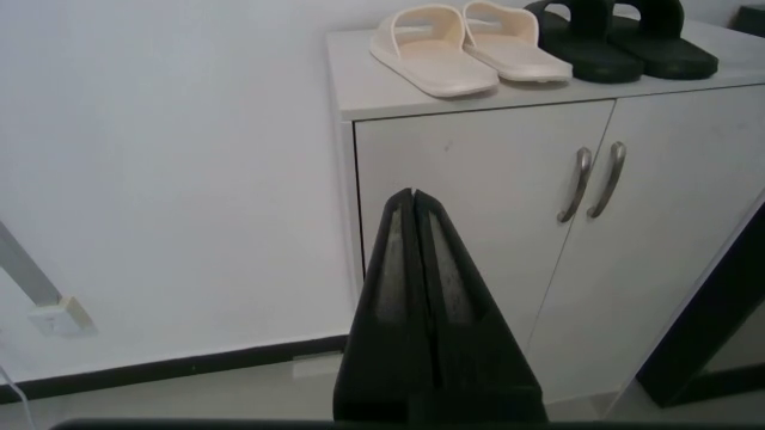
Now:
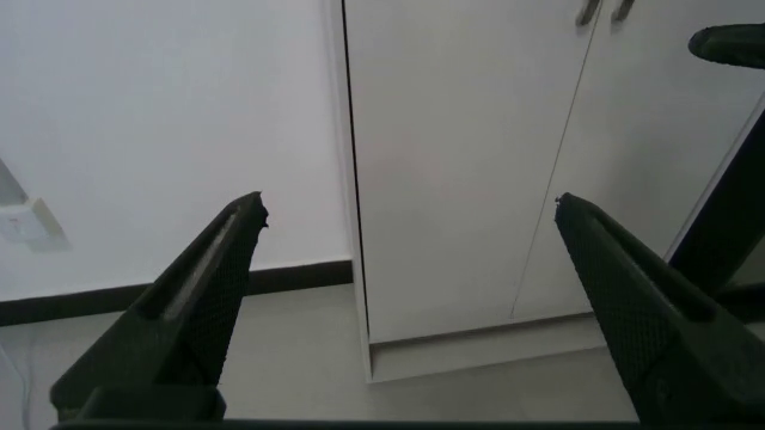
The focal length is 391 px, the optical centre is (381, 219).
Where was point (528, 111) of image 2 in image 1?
[516, 279]
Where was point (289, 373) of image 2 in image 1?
out of view
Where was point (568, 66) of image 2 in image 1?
[550, 249]
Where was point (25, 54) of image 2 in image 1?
[65, 190]
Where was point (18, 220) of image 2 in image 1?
[53, 319]
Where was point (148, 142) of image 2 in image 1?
[173, 251]
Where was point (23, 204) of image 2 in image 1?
[58, 305]
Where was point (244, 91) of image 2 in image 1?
[261, 208]
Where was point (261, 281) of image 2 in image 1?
[272, 352]
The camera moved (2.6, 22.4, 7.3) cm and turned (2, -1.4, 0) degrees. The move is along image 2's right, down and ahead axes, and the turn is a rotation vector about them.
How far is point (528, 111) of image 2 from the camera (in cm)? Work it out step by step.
Same point in image 1: (516, 279)
Lens distortion: small
Without the rotation = (516, 279) rotated by (-2, 1.4, 0) degrees = (528, 294)
Parallax in y = 294 − 111 = 183 px
Pixels from centre = 294 − 219 = 75 px
Depth = (focal length × move down − pixels from centre × move ahead) / parallax = (391 × 22.4 − 75 × 7.3) / 183 = (8758.4 − 547.5) / 183 = 8210.9 / 183 = 44.9 cm
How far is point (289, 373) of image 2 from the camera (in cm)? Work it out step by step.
Same point in image 1: out of view, so can't triangulate
Depth ≈ 78.1 cm
